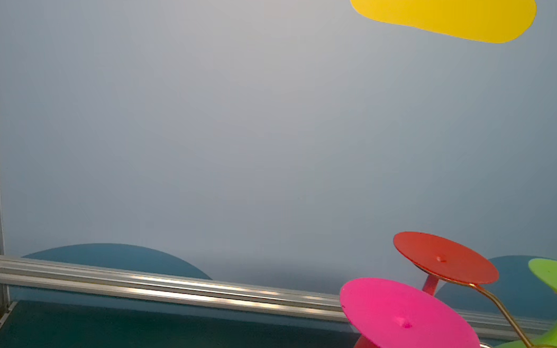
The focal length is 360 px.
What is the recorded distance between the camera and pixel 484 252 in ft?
2.274

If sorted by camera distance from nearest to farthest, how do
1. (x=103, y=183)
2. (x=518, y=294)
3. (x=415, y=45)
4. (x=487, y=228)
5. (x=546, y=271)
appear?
(x=546, y=271), (x=103, y=183), (x=415, y=45), (x=487, y=228), (x=518, y=294)

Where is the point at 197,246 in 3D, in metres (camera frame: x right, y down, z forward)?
(-0.137, 0.113, 0.565)

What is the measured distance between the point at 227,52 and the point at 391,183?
31.8cm

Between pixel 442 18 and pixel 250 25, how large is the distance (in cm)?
25.1

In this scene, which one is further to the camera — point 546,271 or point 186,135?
point 186,135

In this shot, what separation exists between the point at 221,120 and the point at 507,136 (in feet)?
1.402

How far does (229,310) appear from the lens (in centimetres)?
60.8

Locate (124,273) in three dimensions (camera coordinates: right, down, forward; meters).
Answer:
(-0.243, 0.147, 0.513)

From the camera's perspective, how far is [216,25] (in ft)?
1.531

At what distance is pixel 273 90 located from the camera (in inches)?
20.19

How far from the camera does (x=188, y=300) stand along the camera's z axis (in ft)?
1.751

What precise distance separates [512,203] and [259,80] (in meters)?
0.460

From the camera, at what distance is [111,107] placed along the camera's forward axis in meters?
0.464

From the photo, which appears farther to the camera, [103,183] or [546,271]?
[103,183]

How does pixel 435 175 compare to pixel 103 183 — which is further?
pixel 435 175

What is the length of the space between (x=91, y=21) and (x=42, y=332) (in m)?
0.415

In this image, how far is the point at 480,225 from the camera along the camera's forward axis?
67.1 centimetres

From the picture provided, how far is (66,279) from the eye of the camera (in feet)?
1.576

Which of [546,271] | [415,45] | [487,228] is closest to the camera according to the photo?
[546,271]

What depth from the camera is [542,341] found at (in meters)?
0.343

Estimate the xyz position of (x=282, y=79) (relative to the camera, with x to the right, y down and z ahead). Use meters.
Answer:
(-0.001, -0.117, 0.511)

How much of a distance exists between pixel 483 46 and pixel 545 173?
23.1cm
